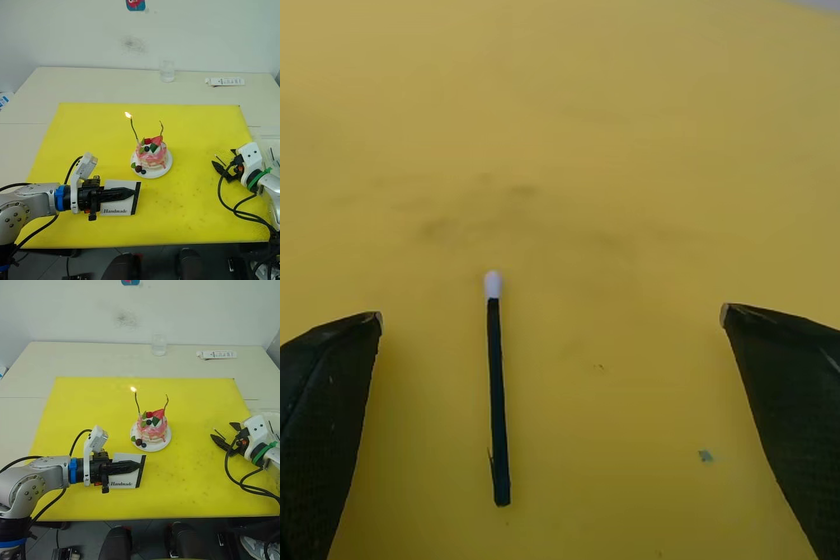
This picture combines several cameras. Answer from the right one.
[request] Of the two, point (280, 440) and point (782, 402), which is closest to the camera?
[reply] Point (280, 440).
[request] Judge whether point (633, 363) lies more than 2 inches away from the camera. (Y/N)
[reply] Y.
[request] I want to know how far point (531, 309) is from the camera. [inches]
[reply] About 4.5 inches.
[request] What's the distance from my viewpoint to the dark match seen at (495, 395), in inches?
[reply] About 3.9 inches.
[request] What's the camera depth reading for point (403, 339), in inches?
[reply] About 4.1 inches.
